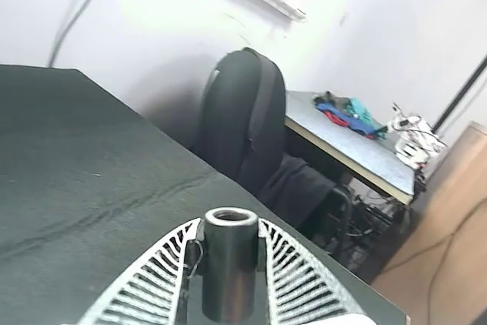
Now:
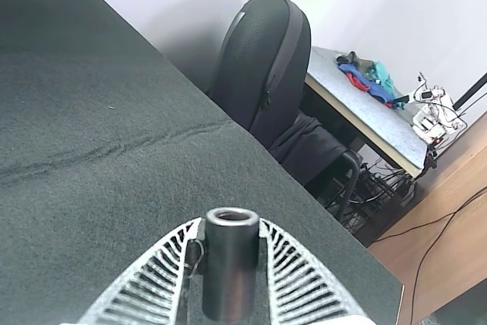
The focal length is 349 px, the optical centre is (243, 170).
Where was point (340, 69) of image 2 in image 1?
[318, 109]
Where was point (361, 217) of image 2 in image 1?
[363, 250]
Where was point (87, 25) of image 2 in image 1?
[71, 100]
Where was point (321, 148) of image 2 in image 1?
[311, 186]
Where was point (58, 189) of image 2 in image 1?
[50, 262]
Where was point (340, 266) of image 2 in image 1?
hidden
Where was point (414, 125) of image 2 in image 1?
[397, 152]
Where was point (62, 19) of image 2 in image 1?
[47, 98]
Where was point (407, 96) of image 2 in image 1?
[386, 126]
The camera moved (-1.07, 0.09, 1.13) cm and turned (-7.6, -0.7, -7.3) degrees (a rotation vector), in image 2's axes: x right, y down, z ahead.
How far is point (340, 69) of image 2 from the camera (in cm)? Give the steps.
In image 1: (318, 109)
Lens distortion: small
With the camera's turn undone = (318, 109) rotated by (7.6, 0.7, 7.3) degrees = (335, 71)
Shift in x = 335 - 340 = -5 px, too small to triangulate
Depth by eye ≈ 102.0 cm
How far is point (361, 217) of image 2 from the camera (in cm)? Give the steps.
In image 1: (363, 250)
Lens distortion: small
With the camera's turn undone = (363, 250) rotated by (7.6, 0.7, 7.3) degrees = (357, 217)
Shift in x = 357 - 361 = -4 px, too small to triangulate
Depth by eye ≈ 119.7 cm
